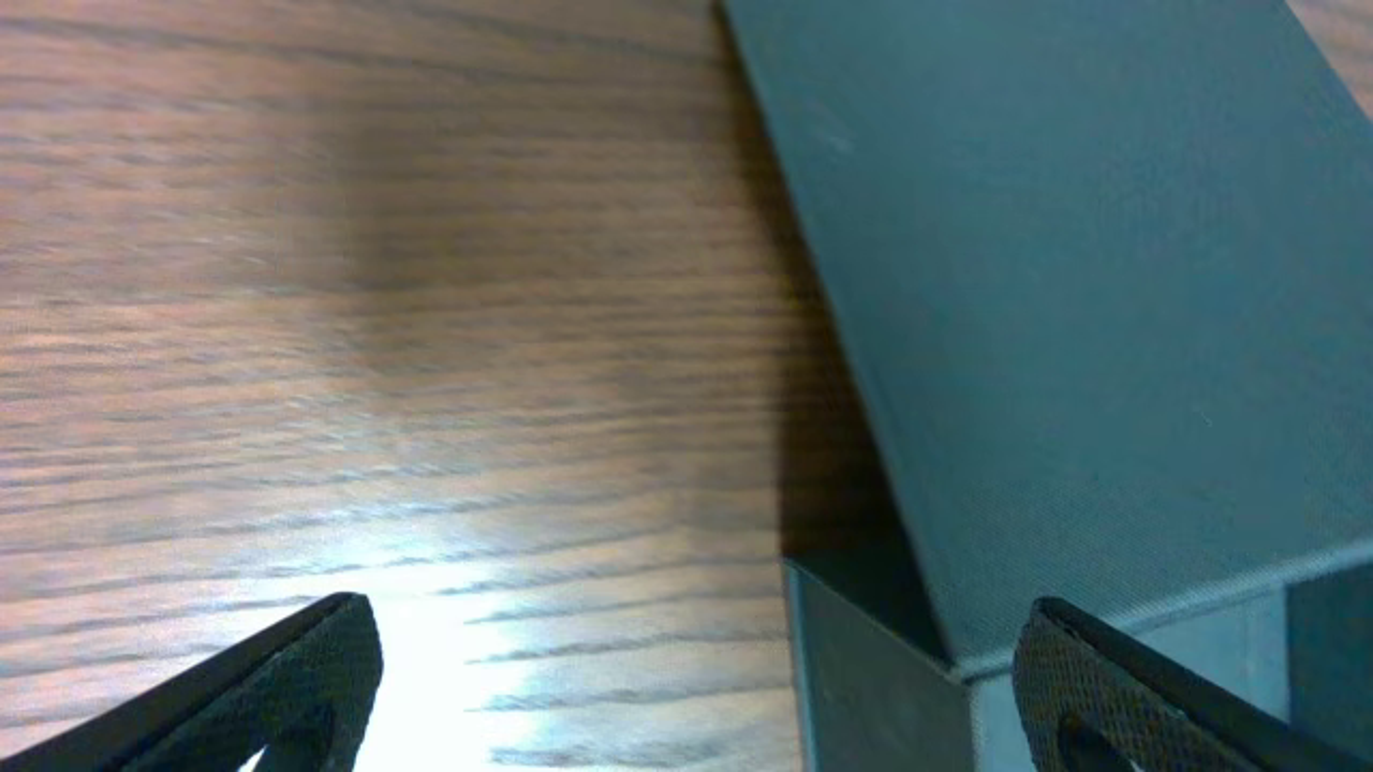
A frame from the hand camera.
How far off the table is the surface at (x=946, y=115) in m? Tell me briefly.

Its height is 0.029 metres.

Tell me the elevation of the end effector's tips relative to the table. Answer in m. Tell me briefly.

I'd estimate 0.097 metres.

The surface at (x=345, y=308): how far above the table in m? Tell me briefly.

Its height is 0.000 metres.

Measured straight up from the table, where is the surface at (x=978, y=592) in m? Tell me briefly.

Its height is 0.080 metres.

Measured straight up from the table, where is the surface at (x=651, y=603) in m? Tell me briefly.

Its height is 0.000 metres.

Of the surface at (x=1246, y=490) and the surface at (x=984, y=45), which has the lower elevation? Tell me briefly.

It's the surface at (x=984, y=45).

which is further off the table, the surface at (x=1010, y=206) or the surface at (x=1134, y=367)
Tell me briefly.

It's the surface at (x=1134, y=367).

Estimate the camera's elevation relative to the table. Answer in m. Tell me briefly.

The camera is at 0.187 metres.

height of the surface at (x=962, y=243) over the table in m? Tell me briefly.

Its height is 0.047 metres.

